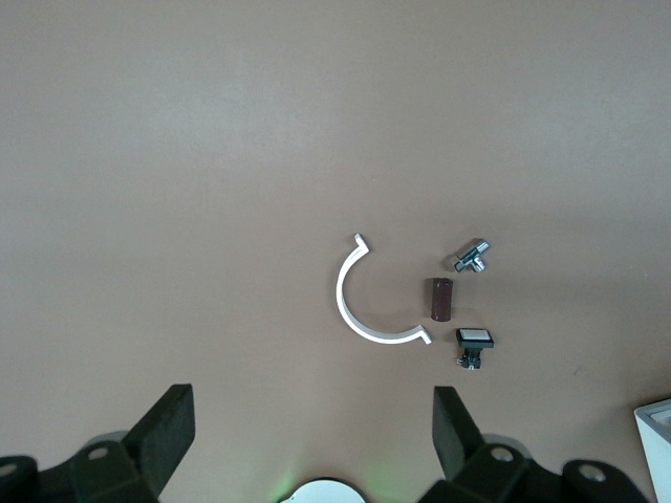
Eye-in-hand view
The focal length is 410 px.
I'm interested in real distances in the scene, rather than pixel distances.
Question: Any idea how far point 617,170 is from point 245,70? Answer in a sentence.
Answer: The straight-line distance between point 617,170 and point 245,70 is 0.540 metres.

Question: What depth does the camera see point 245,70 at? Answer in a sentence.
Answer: In this image, the depth of point 245,70 is roughly 0.568 metres.

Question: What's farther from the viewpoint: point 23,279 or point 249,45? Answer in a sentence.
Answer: Of point 23,279 and point 249,45, the one sitting further away is point 23,279.

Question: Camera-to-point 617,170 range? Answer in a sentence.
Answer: In this image, the depth of point 617,170 is roughly 0.566 metres.

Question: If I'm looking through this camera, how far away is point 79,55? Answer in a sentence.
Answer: Point 79,55 appears at a camera distance of 0.577 metres.

